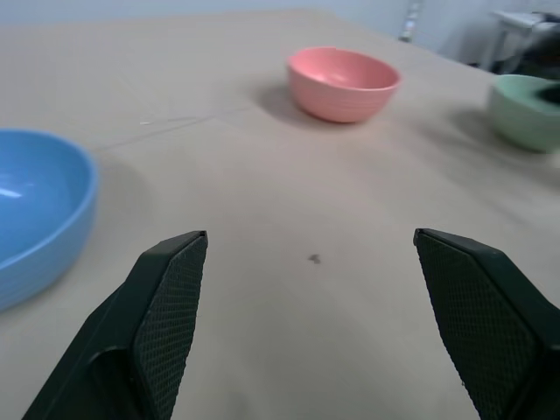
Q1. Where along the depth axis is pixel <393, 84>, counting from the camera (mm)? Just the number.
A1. 391

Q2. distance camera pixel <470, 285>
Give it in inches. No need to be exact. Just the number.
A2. 3

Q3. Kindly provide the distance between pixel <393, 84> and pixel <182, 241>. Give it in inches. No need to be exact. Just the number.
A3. 15

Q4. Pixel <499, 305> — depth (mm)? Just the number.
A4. 65

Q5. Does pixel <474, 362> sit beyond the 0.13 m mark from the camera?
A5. no

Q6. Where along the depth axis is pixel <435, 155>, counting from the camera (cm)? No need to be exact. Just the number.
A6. 38

